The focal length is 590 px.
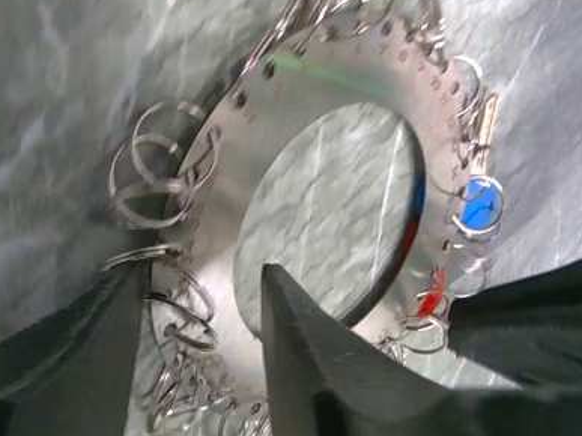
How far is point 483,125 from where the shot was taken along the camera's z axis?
0.25 metres

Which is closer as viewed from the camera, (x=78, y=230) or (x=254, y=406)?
(x=78, y=230)

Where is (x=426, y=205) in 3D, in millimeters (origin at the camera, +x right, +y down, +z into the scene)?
(52, -5, 237)

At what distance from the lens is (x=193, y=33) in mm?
142

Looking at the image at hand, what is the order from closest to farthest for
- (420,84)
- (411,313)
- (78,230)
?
(78,230)
(420,84)
(411,313)

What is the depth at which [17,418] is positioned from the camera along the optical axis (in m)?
0.06

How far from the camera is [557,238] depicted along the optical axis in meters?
0.34

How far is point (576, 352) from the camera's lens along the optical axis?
0.22 metres

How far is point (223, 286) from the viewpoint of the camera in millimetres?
177

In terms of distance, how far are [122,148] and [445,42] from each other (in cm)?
12.9

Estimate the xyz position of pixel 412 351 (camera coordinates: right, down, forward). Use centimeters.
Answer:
(5.4, 5.9, 27.2)

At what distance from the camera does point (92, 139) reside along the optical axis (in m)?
0.13

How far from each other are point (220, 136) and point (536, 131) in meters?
0.18

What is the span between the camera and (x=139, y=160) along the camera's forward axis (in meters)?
0.14

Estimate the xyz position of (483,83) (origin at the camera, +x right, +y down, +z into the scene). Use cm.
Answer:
(7.5, -5.3, 23.9)

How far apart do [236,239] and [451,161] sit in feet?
0.34

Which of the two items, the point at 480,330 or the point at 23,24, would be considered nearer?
the point at 23,24

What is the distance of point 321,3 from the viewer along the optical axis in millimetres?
168

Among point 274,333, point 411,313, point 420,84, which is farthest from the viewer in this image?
point 411,313

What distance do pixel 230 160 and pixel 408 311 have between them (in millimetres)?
126

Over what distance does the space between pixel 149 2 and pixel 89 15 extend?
0.051 feet

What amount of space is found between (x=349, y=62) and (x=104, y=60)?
82mm

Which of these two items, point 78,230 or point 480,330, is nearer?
point 78,230
